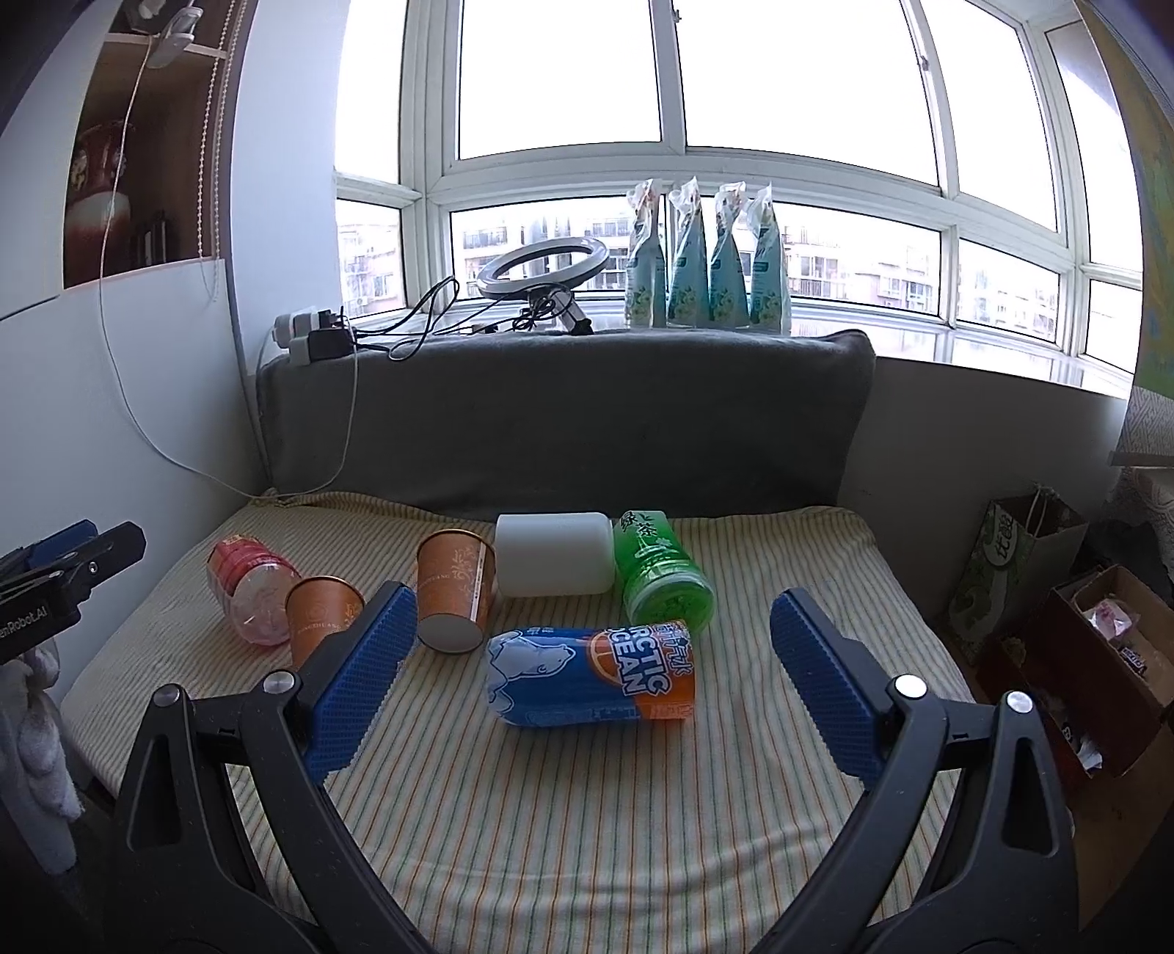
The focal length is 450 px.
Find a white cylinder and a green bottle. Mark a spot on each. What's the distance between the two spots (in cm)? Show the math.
White cylinder: at (548, 555), depth: about 35.7 cm
Green bottle: at (666, 588), depth: about 30.4 cm
Gap in the image plane: about 8.8 cm
Depth gap = 35.7 - 30.4 = 5.3 cm
Total distance = sqrt(gap in the image plane^2 + depth gap^2) = sqrt(8.8^2 + 5.3^2) = 10.3 cm
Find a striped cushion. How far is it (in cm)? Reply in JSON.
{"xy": [621, 836], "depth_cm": 18.4}
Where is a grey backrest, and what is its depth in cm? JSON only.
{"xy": [679, 422], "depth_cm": 50.2}
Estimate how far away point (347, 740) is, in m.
0.067
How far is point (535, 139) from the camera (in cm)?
103.5
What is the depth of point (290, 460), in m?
0.579
